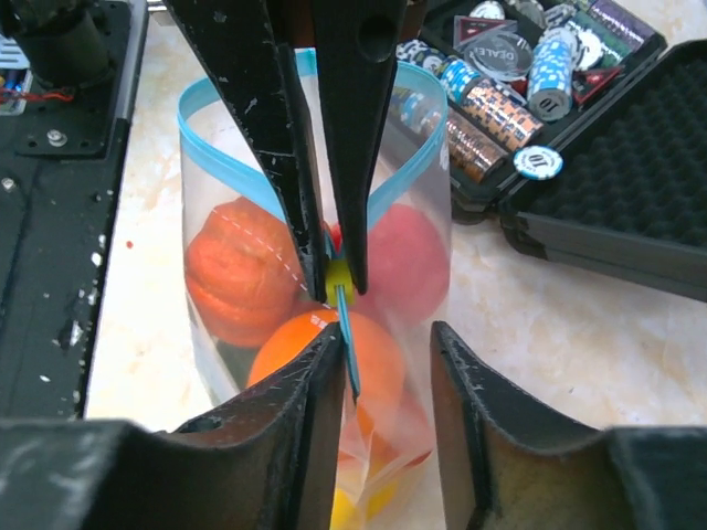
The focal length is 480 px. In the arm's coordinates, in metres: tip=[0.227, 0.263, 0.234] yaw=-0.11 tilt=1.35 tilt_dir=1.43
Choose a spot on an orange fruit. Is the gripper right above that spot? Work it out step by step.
Orange fruit: at (243, 265)
Going straight down, the gripper lands at: (343, 438)
Gap right in the picture ≈ -0.052 m
Gap up in the picture ≈ 0.037 m
Picture right, in the arm's axes = (cos(yaw), sin(yaw)) = (cos(-0.11), sin(-0.11)) = (0.994, -0.110)
Picture up, in the arm's axes = (-sin(yaw), cos(yaw)) = (0.110, 0.994)
Move = gap right × picture right + gap up × picture up = -0.052 × (0.994, -0.110) + 0.037 × (0.110, 0.994) = (-0.048, 0.042) m
Target = tip + move = (0.227, 0.263) + (-0.048, 0.042) = (0.179, 0.305) m
Length of the move = √((-0.048)² + 0.042²) = 0.064 m
Lined up (within 0.02 m)? 0.064 ≥ 0.02, so no
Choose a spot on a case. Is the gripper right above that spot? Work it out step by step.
Case: at (705, 203)
Going straight down, the gripper lands at: (343, 438)
Gap right in the picture ≈ 0.237 m
Gap up in the picture ≈ 0.145 m
Picture right, in the arm's axes = (cos(yaw), sin(yaw)) = (cos(-0.11), sin(-0.11)) = (0.994, -0.110)
Picture up, in the arm's axes = (-sin(yaw), cos(yaw)) = (0.110, 0.994)
Move = gap right × picture right + gap up × picture up = 0.237 × (0.994, -0.110) + 0.145 × (0.110, 0.994) = (0.252, 0.118) m
Target = tip + move = (0.227, 0.263) + (0.252, 0.118) = (0.479, 0.381) m
Length of the move = √(0.252² + 0.118²) = 0.278 m
Lined up (within 0.02 m)? 0.278 ≥ 0.02, so no
